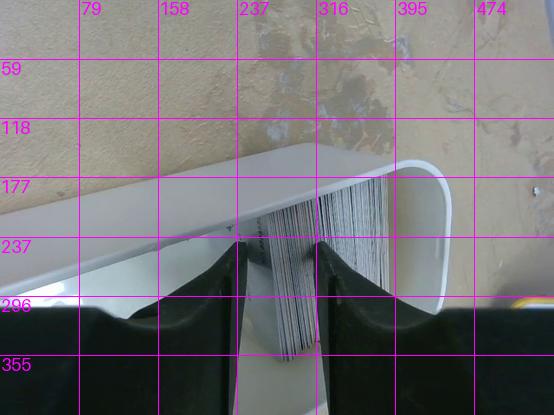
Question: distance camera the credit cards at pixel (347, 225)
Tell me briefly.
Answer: Somewhere near 150 mm.

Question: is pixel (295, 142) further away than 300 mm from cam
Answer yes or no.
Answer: no

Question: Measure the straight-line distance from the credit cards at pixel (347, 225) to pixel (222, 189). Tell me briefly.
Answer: 58 mm

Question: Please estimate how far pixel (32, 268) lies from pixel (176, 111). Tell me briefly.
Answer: Approximately 97 mm.

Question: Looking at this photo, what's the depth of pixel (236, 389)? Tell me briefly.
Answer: Approximately 153 mm.

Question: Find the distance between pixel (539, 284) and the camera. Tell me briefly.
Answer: Its depth is about 414 mm.

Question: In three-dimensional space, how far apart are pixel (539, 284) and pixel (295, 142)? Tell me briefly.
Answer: Roughly 400 mm in a straight line.

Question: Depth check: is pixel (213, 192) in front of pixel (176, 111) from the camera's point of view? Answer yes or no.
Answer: yes

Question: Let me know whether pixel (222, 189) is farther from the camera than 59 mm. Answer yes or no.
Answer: yes

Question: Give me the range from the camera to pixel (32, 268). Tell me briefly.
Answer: The camera is 86 mm from pixel (32, 268).

